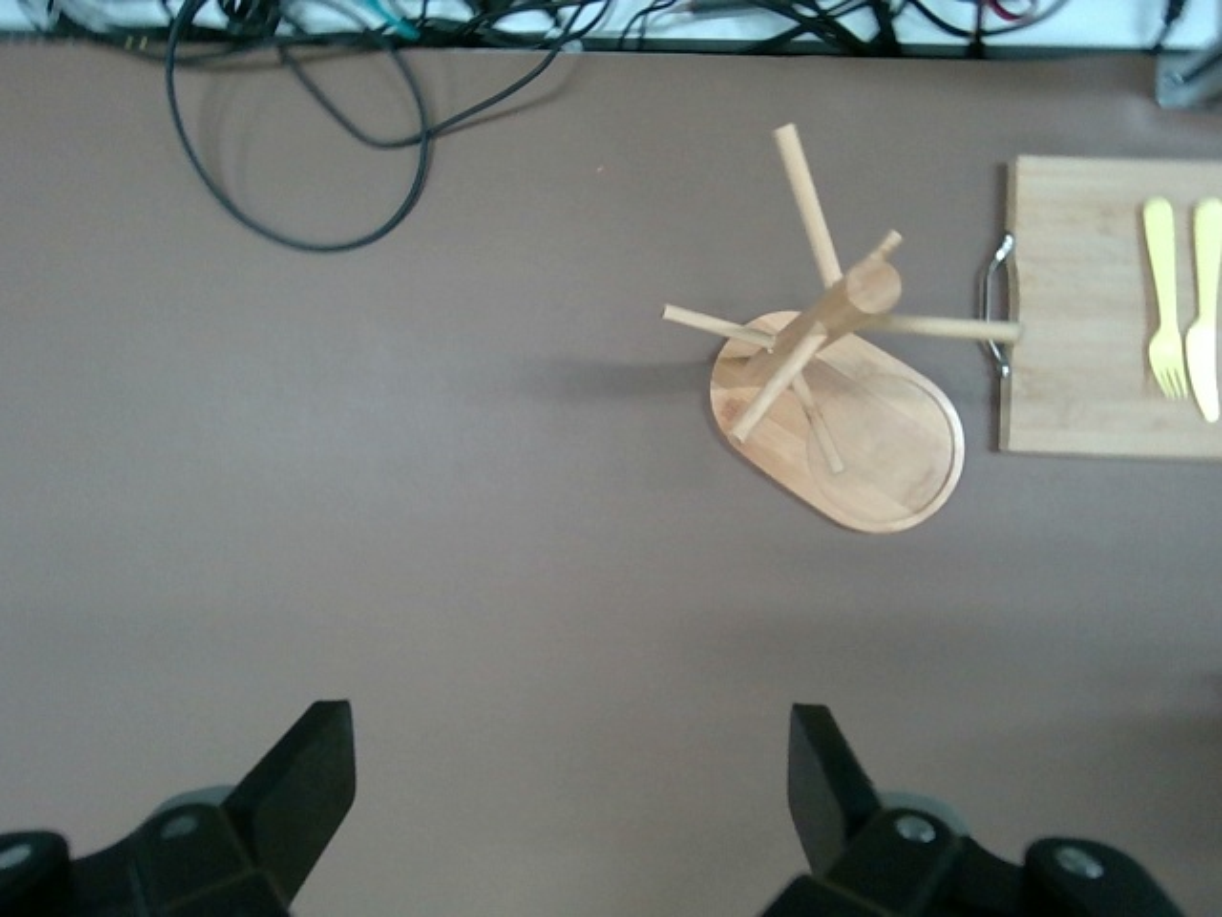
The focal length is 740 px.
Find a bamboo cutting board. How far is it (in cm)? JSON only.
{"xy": [1079, 396], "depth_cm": 58.8}
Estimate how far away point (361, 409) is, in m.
0.61
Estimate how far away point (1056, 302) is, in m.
0.59
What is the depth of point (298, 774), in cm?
12.6
